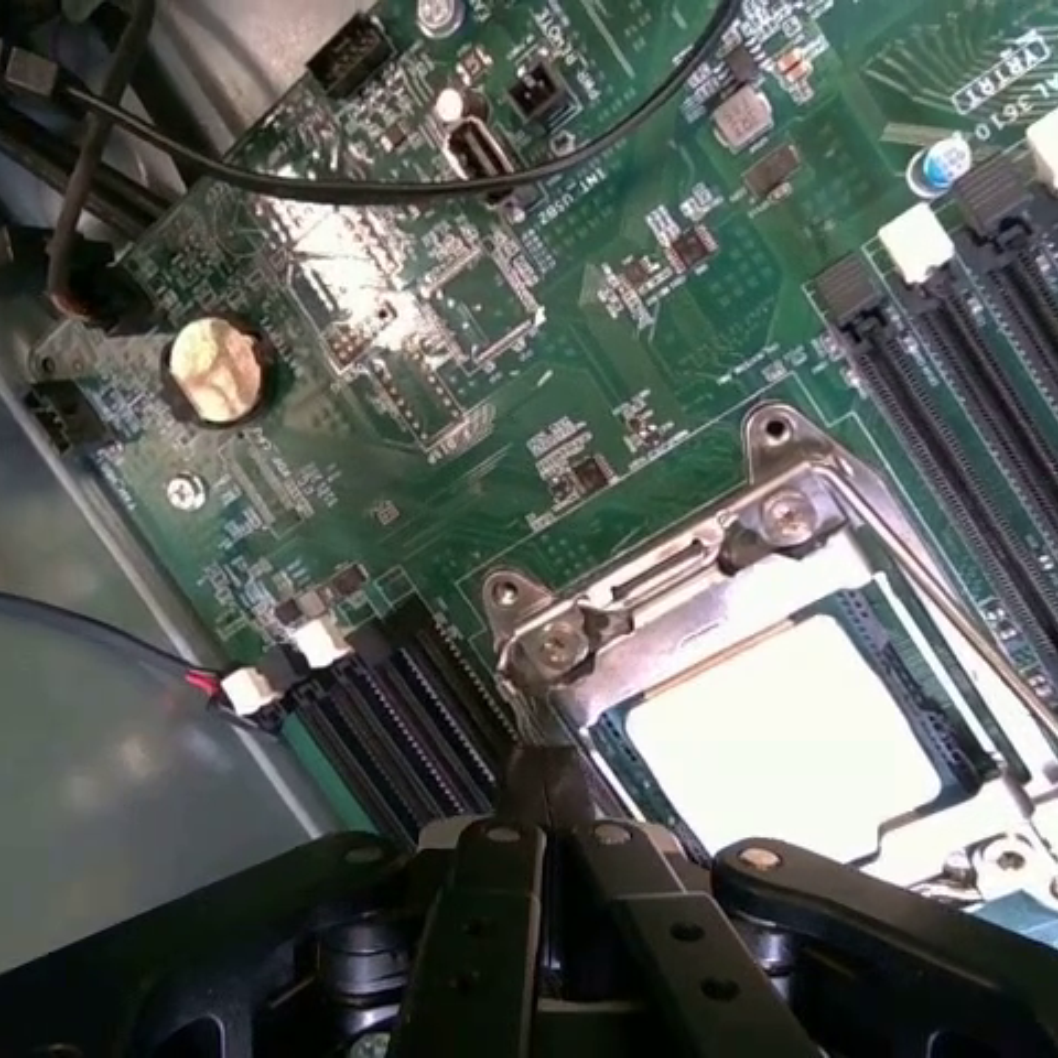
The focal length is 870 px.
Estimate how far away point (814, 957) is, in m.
0.096
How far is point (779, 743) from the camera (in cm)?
15.0
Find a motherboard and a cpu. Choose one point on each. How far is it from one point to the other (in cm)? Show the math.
Motherboard: at (494, 351), depth ≈ 15.5 cm
Cpu: at (785, 732), depth ≈ 15.0 cm
Difference across the image ≈ 8.4 cm
Depth difference = 15.5 − 15.0 = 0.5 cm
Straight-line distance = √(difference across the image² + depth difference²) = √(8.4² + 0.5²) = 8.4 cm
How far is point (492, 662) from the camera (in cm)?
17.1
